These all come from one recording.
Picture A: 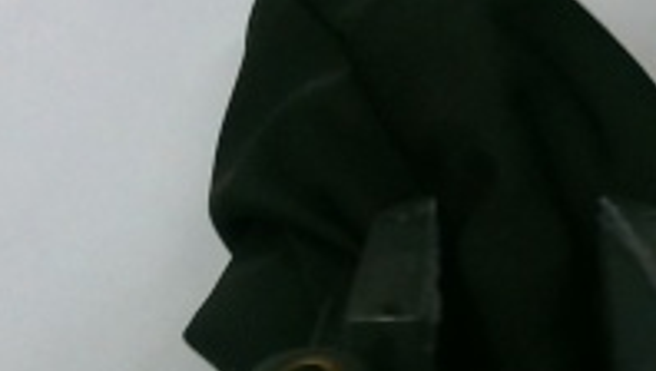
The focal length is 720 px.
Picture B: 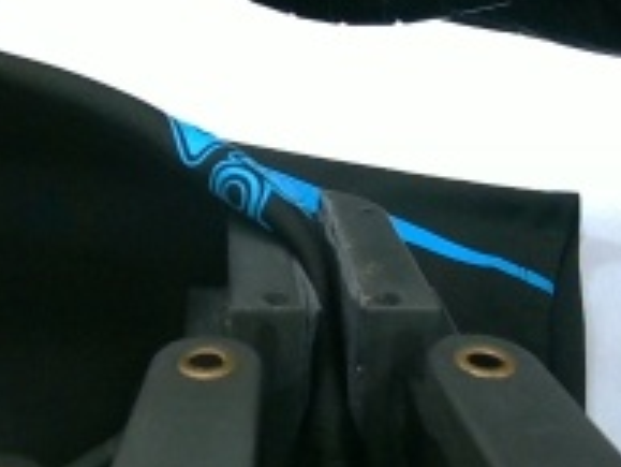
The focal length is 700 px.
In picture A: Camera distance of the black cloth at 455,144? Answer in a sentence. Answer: The range from the camera to the black cloth at 455,144 is 11.7 centimetres.
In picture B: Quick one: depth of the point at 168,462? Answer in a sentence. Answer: The depth at the point at 168,462 is 5.8 centimetres.
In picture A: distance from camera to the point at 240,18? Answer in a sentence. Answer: The point at 240,18 sits 25.3 centimetres from the camera.
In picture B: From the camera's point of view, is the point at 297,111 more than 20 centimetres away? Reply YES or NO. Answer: YES
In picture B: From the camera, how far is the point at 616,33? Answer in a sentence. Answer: Looking through the camera, the point at 616,33 is about 17.8 centimetres away.
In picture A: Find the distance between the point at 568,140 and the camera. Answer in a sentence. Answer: The distance from the camera to the point at 568,140 is 11.9 centimetres.
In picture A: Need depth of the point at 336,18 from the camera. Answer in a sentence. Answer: The distance between the lens and the point at 336,18 is 13.7 centimetres.
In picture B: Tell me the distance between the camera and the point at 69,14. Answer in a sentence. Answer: From where the picture was taken, the point at 69,14 is about 47.1 centimetres away.
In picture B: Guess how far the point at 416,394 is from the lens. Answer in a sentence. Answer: The distance between the lens and the point at 416,394 is 7.8 centimetres.
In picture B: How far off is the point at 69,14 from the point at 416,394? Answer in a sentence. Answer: The segment joining the point at 416,394 and the point at 69,14 has a length of 46.5 centimetres.
